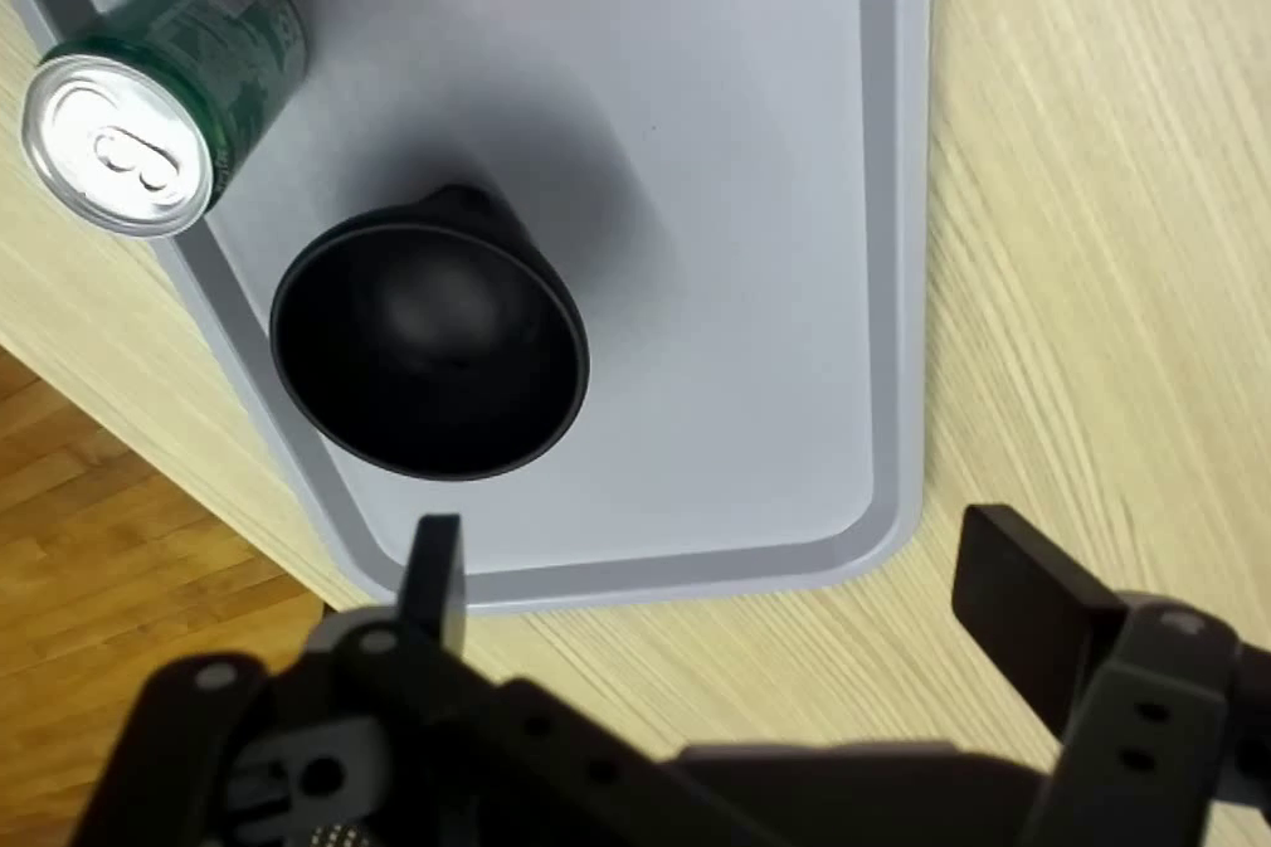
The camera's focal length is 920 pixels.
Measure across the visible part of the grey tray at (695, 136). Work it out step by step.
Actual size ~ 30.9 cm
Edges: (186, 304), (923, 304)
Apparent size = 923 - 186 = 737 px
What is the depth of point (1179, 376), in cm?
39.6
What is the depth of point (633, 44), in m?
0.33
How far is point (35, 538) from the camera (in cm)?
168.5
